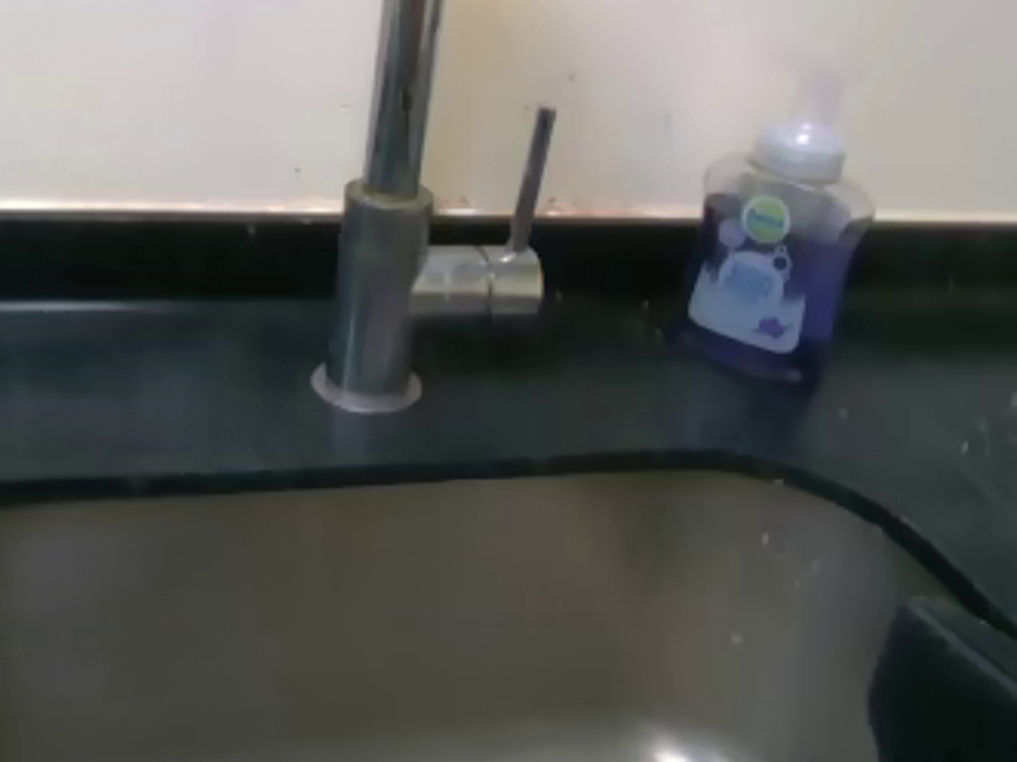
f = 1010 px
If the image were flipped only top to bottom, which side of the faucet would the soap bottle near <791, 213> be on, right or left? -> right
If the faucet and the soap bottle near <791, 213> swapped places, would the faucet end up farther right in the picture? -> yes
